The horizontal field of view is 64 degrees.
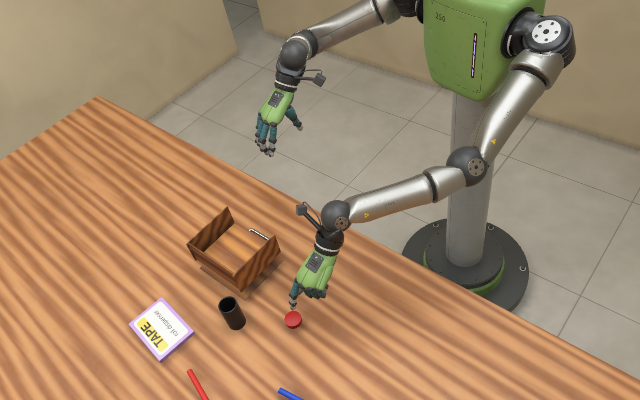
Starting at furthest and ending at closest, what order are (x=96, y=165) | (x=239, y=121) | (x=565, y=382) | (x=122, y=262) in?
1. (x=239, y=121)
2. (x=96, y=165)
3. (x=122, y=262)
4. (x=565, y=382)

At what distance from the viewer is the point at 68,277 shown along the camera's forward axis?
1.55 metres

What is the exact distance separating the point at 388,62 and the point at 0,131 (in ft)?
7.41

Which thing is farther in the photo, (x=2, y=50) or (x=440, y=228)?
(x=2, y=50)

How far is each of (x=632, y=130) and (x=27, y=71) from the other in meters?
3.09

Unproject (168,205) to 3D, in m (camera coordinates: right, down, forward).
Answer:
(-0.495, 0.018, 1.688)

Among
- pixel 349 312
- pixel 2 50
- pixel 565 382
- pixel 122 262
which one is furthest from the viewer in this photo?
pixel 2 50

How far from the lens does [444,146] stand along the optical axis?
2813 millimetres

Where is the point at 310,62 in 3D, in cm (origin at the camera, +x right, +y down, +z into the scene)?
(-6.6, -94.9, 356.1)

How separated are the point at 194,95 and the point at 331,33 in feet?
7.12

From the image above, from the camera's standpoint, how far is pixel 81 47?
9.411ft

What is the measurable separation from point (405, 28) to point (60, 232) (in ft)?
7.24

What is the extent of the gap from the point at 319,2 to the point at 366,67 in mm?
514

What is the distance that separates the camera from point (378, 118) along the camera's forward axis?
305.4cm

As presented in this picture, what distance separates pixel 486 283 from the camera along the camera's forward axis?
2089 mm

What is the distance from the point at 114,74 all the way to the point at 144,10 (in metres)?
0.42

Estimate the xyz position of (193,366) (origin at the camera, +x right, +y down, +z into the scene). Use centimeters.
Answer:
(-31.6, 41.6, 129.1)

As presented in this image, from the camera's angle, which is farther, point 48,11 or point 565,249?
point 48,11

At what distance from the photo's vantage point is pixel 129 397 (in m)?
1.26

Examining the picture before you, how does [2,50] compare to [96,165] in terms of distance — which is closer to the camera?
[96,165]

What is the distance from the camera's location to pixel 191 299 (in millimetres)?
1427

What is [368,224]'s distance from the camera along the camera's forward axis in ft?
8.31

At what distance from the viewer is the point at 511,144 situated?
9.006 feet
